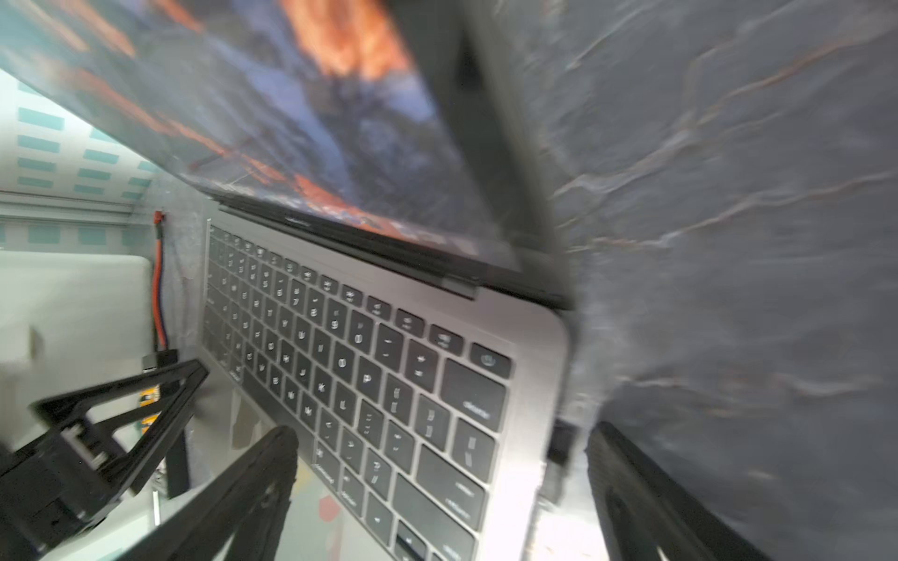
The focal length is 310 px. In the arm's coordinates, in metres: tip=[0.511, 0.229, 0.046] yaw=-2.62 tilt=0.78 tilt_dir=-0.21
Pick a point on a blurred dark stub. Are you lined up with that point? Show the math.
Blurred dark stub: pixel (563, 441)
Where the gripper would land, going straight down: (480, 424)
Error right in the picture ≈ 0.028 m
Error up in the picture ≈ 0.001 m
Picture right, in the arm's axes = (cos(yaw), sin(yaw)) = (cos(-2.62), sin(-2.62)) = (-0.867, -0.498)
Picture up, in the arm's axes = (-sin(yaw), cos(yaw)) = (0.498, -0.867)
Move = error right * picture right + error up * picture up = 0.028 * (-0.867, -0.498) + 0.001 * (0.498, -0.867) = (-0.024, -0.015) m
New position = tip + move = (0.511, 0.229) + (-0.024, -0.015) = (0.487, 0.214) m
Length of the move = sqrt((-0.024)^2 + (-0.015)^2) = 0.028 m
Lined up (within 0.02 m)? 0.028 >= 0.02, so no
